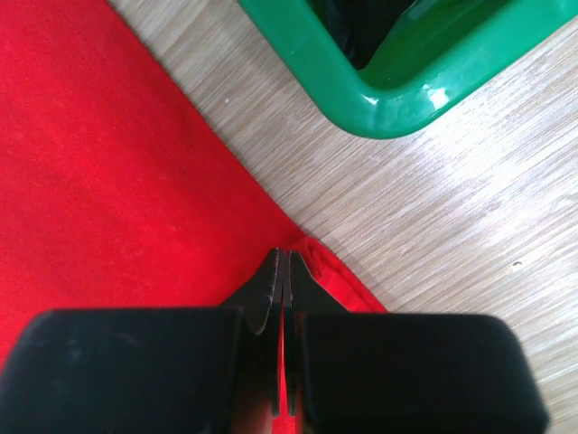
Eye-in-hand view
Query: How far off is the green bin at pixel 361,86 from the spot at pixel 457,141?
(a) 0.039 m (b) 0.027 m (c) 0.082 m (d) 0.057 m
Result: c
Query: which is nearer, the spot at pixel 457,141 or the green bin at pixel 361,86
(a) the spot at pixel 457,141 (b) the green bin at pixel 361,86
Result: b
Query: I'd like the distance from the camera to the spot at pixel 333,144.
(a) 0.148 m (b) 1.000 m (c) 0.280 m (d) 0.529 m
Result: a
